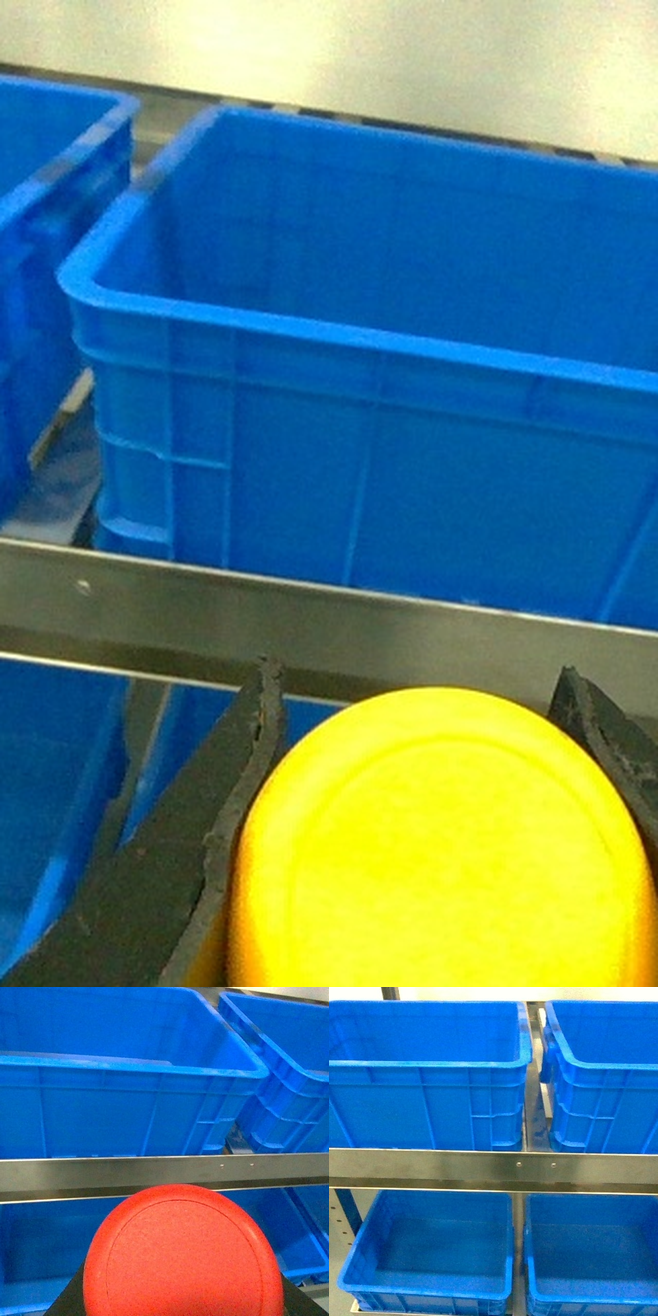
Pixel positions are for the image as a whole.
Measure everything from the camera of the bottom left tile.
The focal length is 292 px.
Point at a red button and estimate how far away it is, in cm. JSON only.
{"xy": [183, 1255], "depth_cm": 6.9}
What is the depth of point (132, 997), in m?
0.554
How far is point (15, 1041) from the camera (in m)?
0.572
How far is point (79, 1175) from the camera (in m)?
0.413
